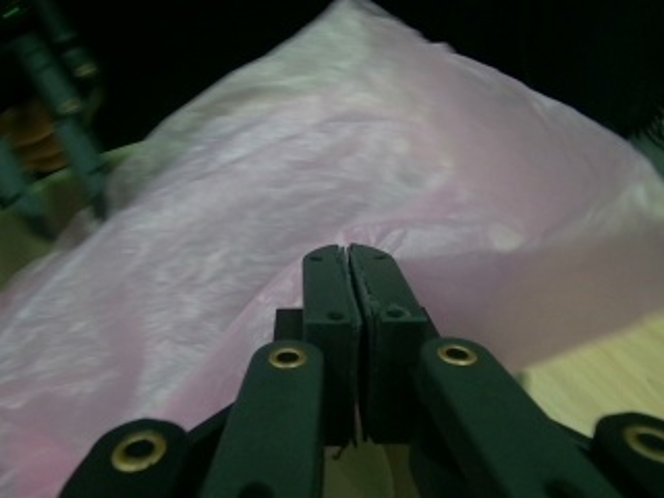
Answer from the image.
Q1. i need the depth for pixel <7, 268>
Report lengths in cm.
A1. I'd estimate 19.7 cm.

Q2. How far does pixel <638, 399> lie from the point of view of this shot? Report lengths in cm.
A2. Roughly 32.3 cm from the viewpoint.

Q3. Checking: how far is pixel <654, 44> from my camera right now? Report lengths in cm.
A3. Estimated at 137.4 cm.

